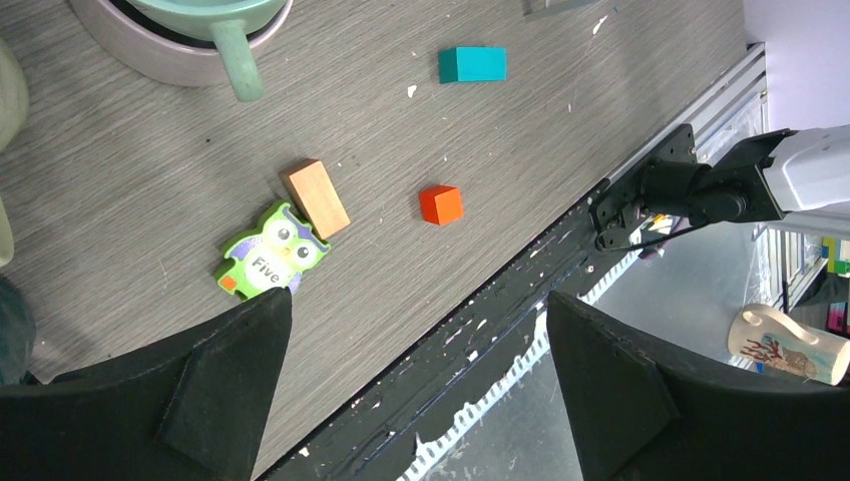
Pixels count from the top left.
Input: Compared with the teal block at 470,64, which side edge of the frame is the brown block at 305,179 farther from, right or left? Return JSON.
Output: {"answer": "right"}
Input: Seen from the camera, does reaching the brown block at 305,179 from its left put the hand between the teal block at 470,64 and the brown block at 305,179? Return JSON.
Output: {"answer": "no"}
